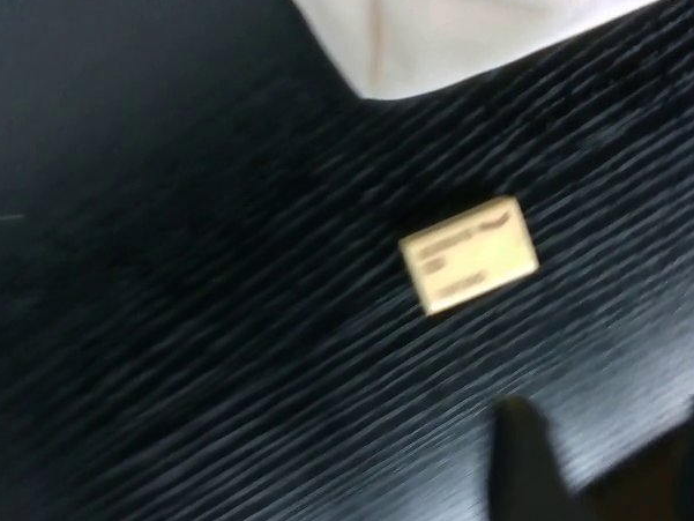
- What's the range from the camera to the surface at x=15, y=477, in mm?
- 228 mm
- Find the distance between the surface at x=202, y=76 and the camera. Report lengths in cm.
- 21.4 cm
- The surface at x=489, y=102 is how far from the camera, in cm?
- 21.2 cm
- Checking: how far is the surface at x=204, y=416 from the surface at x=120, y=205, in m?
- 0.073 m
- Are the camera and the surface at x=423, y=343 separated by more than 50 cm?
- No
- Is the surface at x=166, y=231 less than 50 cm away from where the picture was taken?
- Yes
